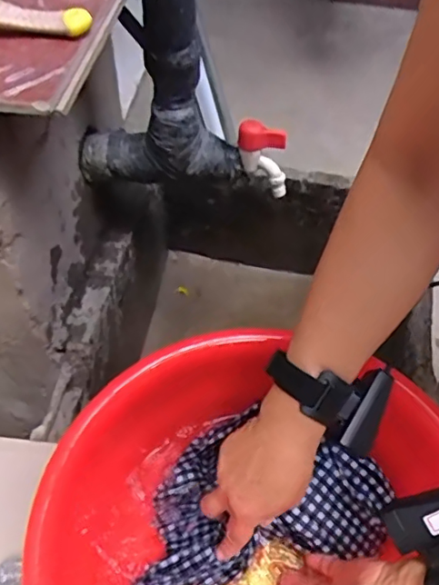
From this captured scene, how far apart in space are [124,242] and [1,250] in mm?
263

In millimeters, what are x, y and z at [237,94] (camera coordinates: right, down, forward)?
(65, -640, 1925)

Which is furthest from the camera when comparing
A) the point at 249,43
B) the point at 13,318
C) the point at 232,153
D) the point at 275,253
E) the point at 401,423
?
the point at 249,43

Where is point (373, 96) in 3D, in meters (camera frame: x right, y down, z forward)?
(0.489, -0.603, 1.809)

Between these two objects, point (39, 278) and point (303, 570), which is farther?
point (39, 278)

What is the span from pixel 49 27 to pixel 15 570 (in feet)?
1.520

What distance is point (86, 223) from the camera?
719 millimetres

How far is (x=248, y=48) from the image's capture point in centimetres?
203.6

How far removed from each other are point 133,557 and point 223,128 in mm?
1142

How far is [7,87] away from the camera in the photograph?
425 millimetres

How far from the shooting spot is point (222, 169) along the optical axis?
2.207ft

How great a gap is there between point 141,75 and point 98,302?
1.306m

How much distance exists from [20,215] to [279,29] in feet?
6.018

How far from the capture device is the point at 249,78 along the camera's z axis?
6.468 feet

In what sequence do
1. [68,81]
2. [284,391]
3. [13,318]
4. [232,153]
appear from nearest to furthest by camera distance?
[284,391] < [68,81] < [13,318] < [232,153]

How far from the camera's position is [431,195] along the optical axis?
0.351 meters

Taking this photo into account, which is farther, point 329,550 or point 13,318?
point 13,318

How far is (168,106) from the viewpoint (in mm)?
629

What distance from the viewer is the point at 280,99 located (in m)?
1.887

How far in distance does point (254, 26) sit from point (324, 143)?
2.115ft

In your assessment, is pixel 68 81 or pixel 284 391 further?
pixel 68 81

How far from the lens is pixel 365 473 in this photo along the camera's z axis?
48.5cm

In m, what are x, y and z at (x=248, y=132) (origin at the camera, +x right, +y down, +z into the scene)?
(0.035, -0.177, 0.650)
